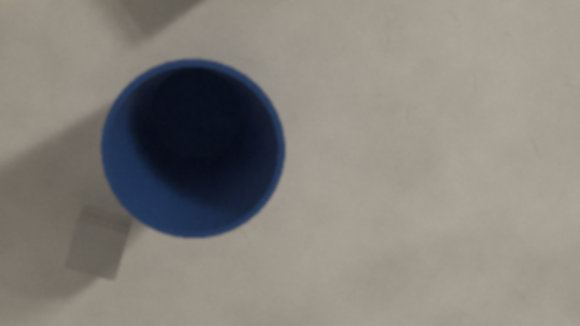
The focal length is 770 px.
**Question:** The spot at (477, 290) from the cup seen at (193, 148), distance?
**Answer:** ~18 cm.

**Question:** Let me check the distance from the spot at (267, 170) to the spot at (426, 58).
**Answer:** ~13 cm.

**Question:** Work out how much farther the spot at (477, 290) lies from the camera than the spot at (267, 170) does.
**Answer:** ~11 cm.

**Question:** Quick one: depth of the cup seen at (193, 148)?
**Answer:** ~41 cm.

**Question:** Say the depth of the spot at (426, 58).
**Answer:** ~41 cm.

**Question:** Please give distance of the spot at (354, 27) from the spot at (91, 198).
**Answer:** ~17 cm.

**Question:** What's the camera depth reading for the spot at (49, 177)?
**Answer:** ~41 cm.

